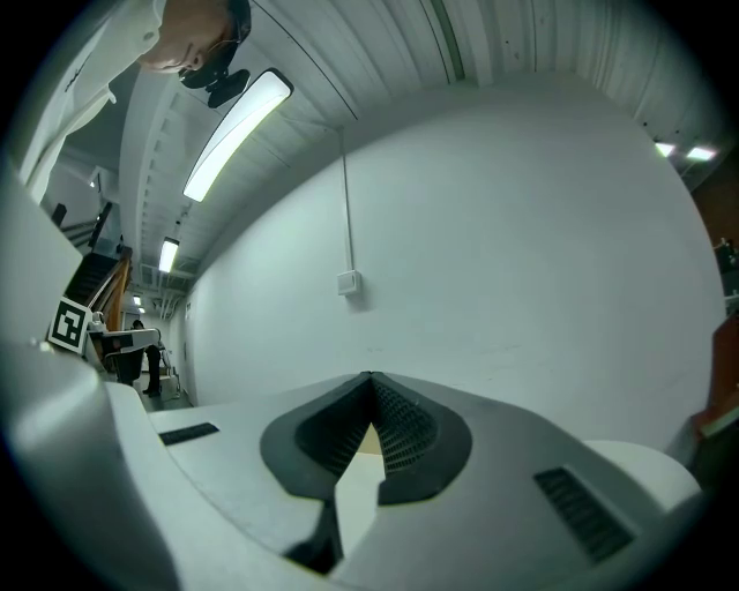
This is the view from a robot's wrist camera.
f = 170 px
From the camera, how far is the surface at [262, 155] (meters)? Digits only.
1.144
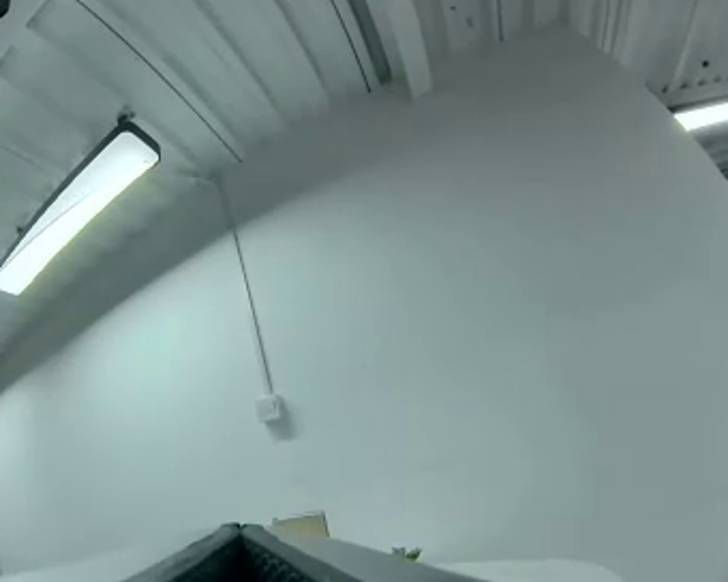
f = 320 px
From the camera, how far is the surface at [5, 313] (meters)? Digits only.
1.511
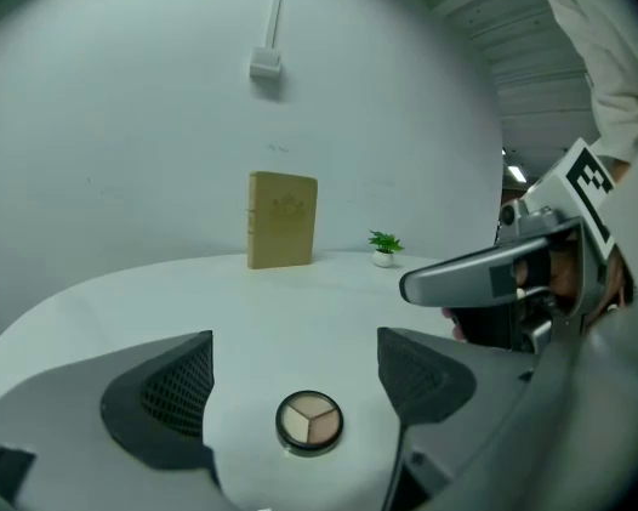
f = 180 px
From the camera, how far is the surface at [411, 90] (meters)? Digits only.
0.604
